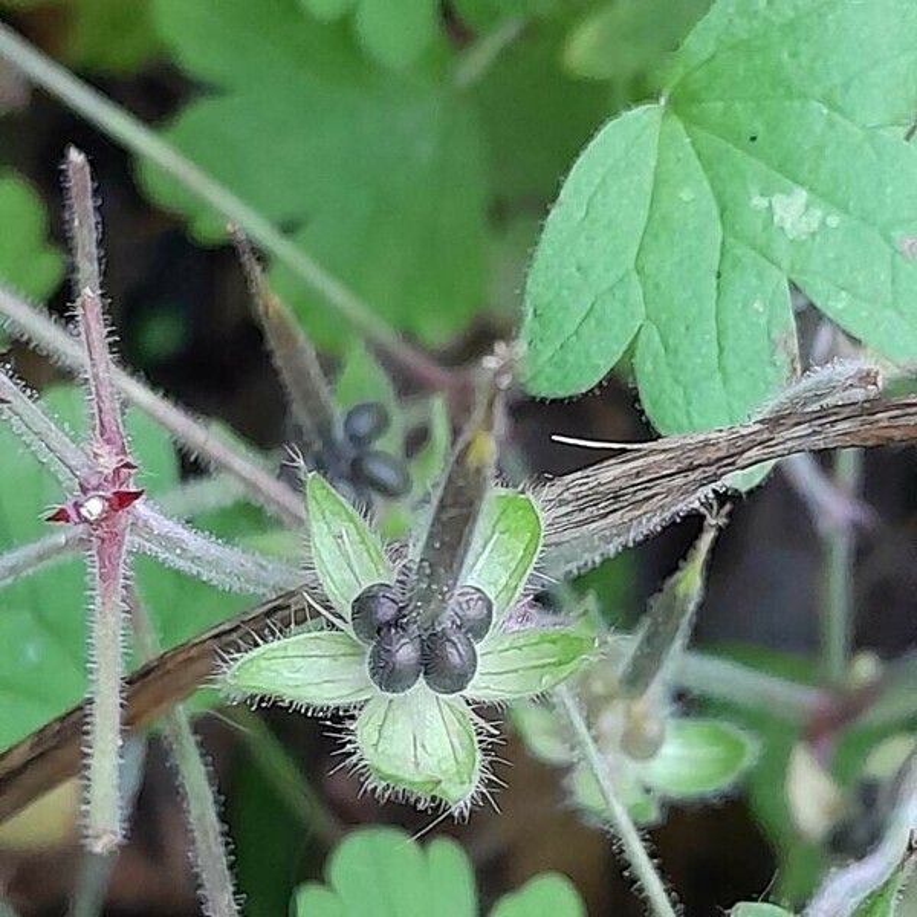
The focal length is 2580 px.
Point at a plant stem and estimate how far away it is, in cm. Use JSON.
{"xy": [107, 690], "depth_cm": 8.7}
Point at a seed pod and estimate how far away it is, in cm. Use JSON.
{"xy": [375, 610], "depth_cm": 9.1}
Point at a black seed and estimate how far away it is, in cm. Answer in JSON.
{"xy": [396, 661], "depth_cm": 9.0}
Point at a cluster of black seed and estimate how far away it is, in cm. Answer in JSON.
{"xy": [417, 644], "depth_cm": 9.0}
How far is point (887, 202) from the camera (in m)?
0.105
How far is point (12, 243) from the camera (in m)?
0.130
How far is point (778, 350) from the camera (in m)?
0.105
